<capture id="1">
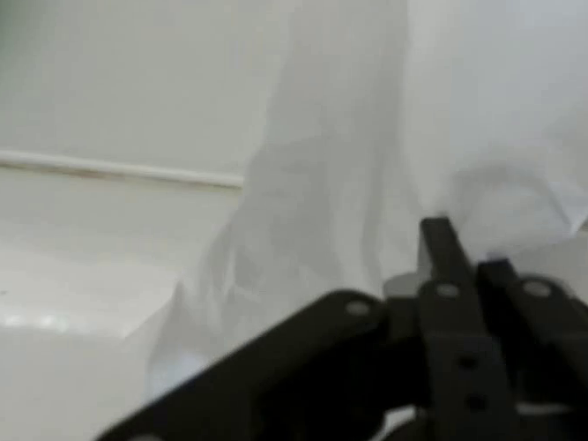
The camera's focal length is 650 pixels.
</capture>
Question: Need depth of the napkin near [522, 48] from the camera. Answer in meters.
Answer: I'd say 0.154 m.

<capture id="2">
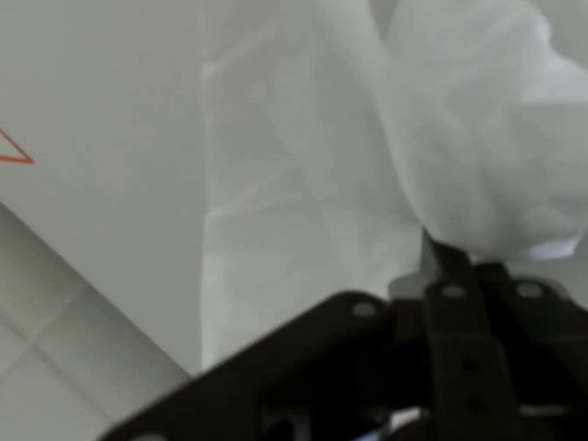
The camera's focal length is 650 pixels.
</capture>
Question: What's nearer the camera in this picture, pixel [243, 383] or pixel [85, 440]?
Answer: That would be pixel [243, 383].

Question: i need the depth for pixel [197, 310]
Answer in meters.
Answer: Estimated at 0.275 m.

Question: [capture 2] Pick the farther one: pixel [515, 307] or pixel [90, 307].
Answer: Pixel [90, 307].

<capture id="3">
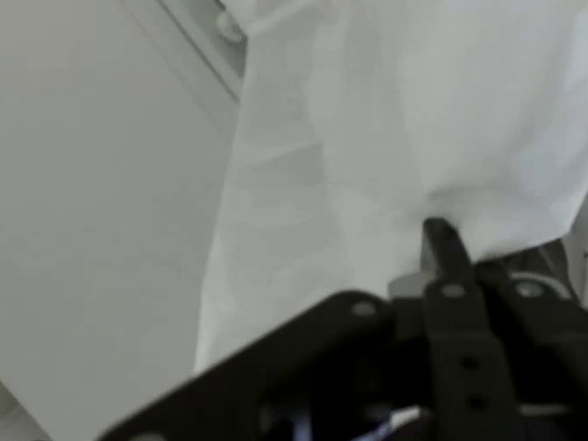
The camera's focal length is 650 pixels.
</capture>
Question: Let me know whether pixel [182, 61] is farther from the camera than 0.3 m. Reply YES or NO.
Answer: NO.

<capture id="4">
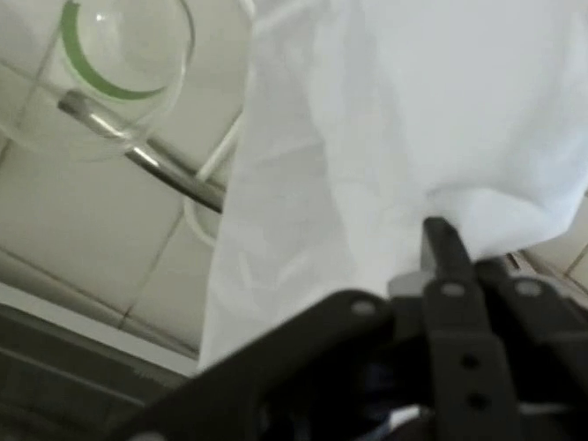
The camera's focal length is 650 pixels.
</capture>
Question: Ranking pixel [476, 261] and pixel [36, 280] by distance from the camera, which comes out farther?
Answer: The farther one is pixel [36, 280].

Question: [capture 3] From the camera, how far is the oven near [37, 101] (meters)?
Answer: Around 0.246 m.

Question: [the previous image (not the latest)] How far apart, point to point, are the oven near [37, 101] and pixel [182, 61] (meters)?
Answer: Just about 0.071 m.

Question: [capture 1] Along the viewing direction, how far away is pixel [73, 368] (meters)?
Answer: 0.207 m from the camera.

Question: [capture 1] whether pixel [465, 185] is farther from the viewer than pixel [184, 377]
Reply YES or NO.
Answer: NO.

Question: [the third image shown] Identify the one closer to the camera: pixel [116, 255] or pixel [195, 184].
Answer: Pixel [195, 184] is closer.

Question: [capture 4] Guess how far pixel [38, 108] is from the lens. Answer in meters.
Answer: Somewhere near 0.393 m.

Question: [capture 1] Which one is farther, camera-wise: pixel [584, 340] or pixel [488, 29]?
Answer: The farther one is pixel [488, 29].

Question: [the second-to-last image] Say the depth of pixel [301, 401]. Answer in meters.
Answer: It's 0.105 m away.

